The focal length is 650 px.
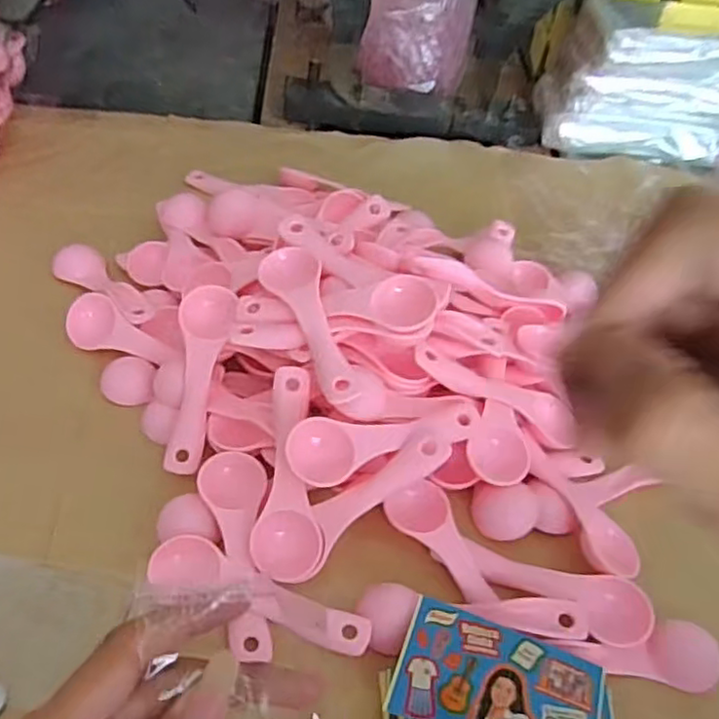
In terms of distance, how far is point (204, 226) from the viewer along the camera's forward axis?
47.6 cm

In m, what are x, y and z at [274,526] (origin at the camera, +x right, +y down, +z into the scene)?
(-0.044, 0.085, 0.320)

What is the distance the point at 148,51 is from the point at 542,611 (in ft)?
2.214

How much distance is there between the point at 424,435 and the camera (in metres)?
0.351

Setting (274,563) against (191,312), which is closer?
(274,563)

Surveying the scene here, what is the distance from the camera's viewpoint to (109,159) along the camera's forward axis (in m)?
0.571

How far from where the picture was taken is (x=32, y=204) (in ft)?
1.668

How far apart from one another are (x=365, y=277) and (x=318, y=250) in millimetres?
34

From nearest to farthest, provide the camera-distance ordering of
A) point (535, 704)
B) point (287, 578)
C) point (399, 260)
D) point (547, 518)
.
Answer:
point (535, 704)
point (287, 578)
point (547, 518)
point (399, 260)

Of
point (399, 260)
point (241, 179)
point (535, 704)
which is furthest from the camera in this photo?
point (241, 179)

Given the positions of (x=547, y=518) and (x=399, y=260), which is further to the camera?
(x=399, y=260)

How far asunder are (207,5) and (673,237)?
80.7 cm

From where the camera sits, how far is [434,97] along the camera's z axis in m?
0.680

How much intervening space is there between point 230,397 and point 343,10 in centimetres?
42.9

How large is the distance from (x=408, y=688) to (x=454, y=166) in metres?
0.497

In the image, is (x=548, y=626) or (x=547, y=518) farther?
(x=547, y=518)

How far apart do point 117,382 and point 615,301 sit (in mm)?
311

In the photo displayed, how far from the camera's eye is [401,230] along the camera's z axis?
485 mm

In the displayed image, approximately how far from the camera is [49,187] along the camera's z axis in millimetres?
528

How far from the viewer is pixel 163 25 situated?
77.1 cm

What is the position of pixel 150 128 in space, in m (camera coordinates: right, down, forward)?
(-0.190, -0.203, 0.612)

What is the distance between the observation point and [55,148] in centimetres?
56.4

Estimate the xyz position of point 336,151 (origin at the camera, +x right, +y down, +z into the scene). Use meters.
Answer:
(-0.024, -0.186, 0.640)
